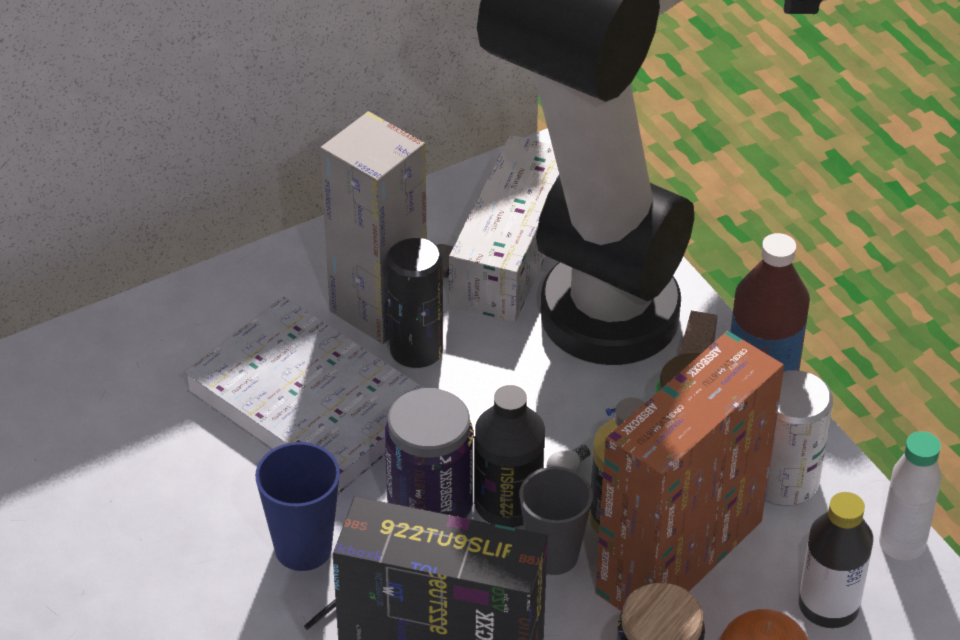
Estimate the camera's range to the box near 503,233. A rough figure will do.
roughly 8 feet
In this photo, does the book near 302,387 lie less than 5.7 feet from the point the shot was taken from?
no
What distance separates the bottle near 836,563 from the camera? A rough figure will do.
roughly 7 feet
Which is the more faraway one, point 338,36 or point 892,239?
point 892,239
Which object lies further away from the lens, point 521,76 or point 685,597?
point 521,76
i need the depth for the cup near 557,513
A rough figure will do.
roughly 7 feet
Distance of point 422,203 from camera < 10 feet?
yes
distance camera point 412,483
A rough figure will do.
roughly 7 feet
